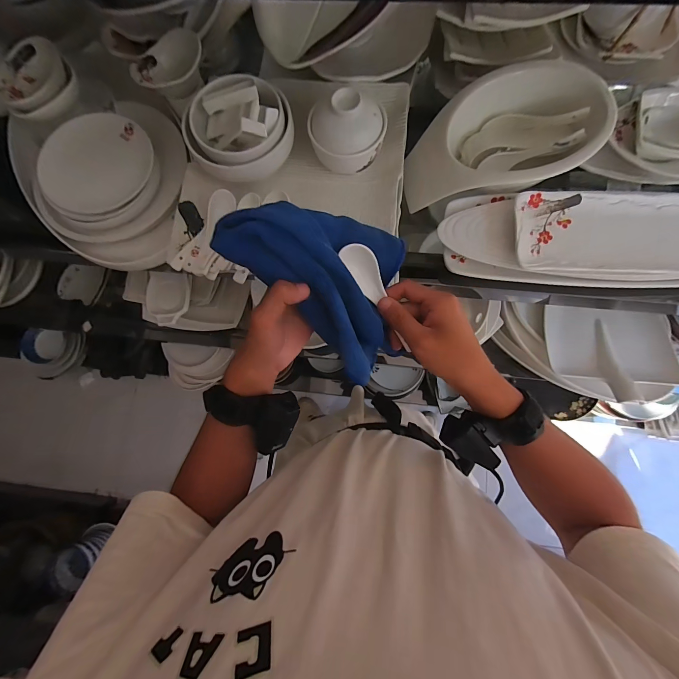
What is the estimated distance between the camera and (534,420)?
0.949 feet

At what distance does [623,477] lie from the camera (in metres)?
1.319

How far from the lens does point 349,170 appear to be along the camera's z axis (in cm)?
45.7

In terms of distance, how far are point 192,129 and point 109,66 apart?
0.350 meters

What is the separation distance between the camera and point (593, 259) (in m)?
0.429

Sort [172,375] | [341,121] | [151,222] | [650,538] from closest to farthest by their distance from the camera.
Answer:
[650,538] → [341,121] → [151,222] → [172,375]

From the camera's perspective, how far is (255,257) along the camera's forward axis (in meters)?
0.254

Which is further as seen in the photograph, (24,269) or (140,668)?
(24,269)

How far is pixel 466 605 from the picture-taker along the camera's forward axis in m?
0.183

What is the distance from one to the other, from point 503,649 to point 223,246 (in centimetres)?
30.9

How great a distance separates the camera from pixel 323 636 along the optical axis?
6.63 inches

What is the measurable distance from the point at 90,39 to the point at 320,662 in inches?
38.29

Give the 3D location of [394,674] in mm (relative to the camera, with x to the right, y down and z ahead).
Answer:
(27, 164, 152)

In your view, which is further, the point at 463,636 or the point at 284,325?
the point at 284,325

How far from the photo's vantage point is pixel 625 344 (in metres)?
0.685

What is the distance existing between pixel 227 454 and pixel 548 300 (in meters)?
0.720

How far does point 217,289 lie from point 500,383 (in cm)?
72.0

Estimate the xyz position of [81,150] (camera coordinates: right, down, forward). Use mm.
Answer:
(-394, -289, 477)

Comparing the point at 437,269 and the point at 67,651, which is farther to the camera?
the point at 437,269

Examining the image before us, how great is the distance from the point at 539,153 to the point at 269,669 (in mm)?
605

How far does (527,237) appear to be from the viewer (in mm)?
436

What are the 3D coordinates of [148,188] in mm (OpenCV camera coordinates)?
(-306, -242, 499)

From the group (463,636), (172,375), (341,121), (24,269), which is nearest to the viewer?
(463,636)
